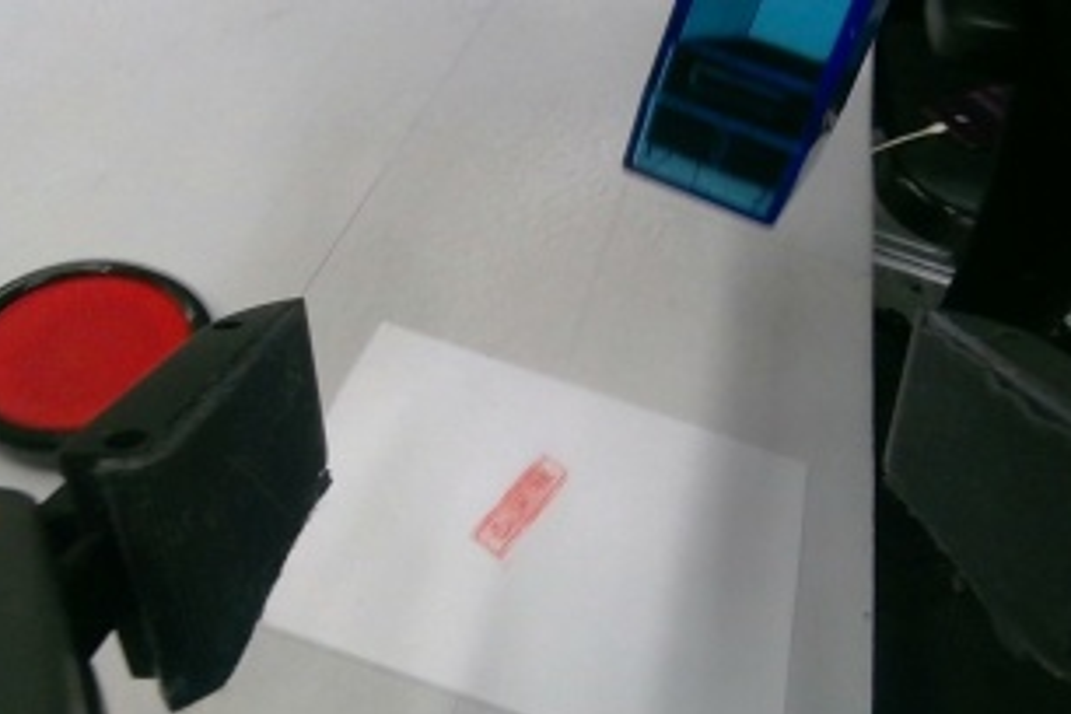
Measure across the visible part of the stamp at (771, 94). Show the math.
Real size: about 3.0 cm
Endpoints: (660, 53), (834, 118)
Size in the image = sqrt((834 - 660)^2 + (118 - 53)^2) = 186 px
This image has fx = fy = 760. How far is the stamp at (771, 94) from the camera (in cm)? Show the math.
Distance = focal length * real size / size in the image = 760 * 3.0 / 186 = 12.3 cm
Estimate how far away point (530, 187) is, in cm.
30.3
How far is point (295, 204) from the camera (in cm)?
27.5
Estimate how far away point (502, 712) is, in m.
0.19
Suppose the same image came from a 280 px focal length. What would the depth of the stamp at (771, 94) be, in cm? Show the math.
Distance = focal length * real size / size in the image = 280 * 3.0 / 186 = 4.5 cm
